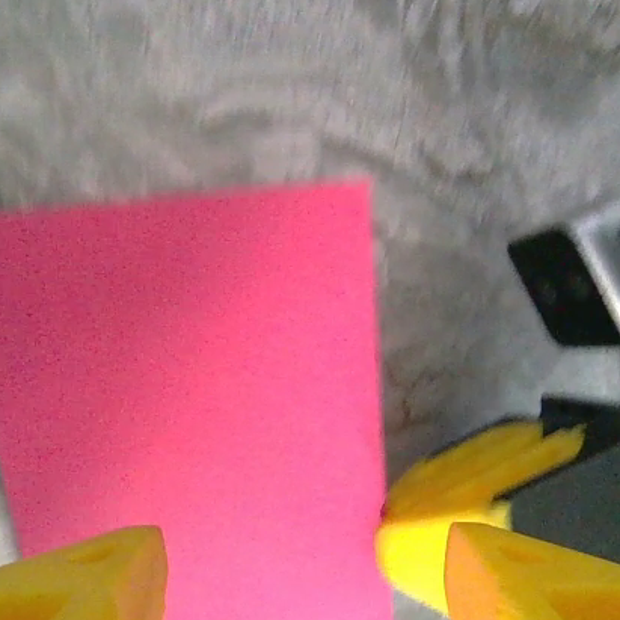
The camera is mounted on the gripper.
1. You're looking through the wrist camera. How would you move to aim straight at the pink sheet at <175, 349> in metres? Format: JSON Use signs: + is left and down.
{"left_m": 0.033, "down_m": -0.003}
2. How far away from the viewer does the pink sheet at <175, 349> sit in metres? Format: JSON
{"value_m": 0.151}
